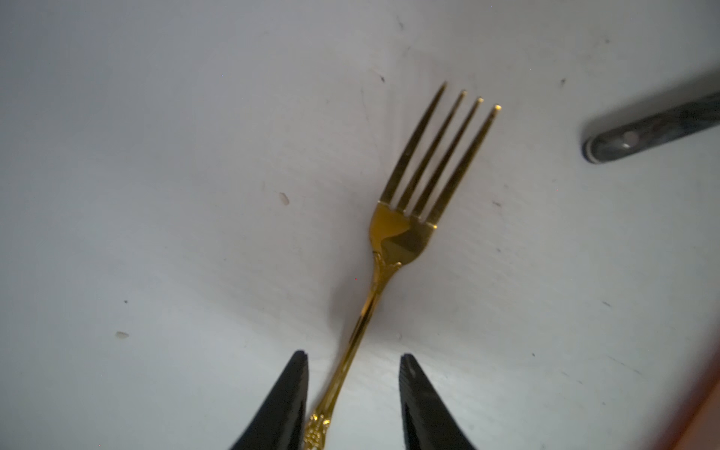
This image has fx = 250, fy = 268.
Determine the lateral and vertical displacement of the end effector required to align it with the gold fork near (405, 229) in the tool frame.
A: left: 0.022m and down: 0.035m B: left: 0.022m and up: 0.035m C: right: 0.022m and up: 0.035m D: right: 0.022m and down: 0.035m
C
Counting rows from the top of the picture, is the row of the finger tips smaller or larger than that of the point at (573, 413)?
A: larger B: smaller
B
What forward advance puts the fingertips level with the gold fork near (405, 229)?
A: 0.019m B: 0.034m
B
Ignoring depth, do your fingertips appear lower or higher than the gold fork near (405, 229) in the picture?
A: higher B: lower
B
